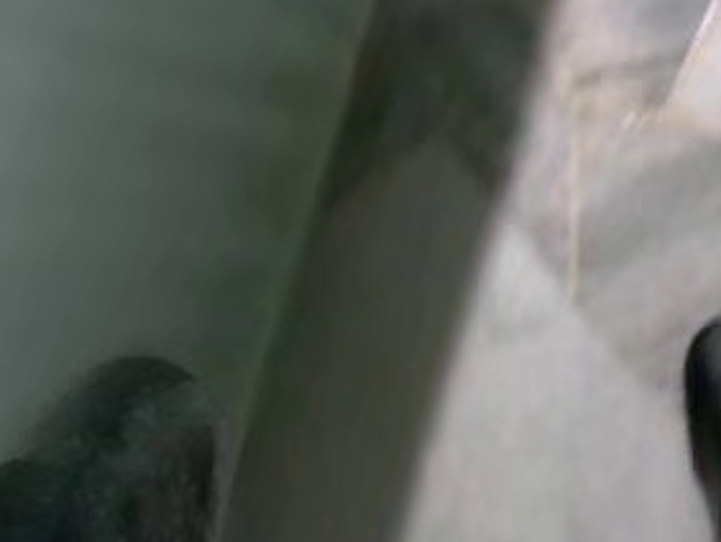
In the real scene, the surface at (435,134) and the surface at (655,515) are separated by 27.7cm, point to point.
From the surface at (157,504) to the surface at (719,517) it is 59.2cm.
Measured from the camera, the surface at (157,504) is 8.6cm away.
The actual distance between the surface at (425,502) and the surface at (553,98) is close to 27.0cm.
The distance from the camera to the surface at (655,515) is 62.7cm.
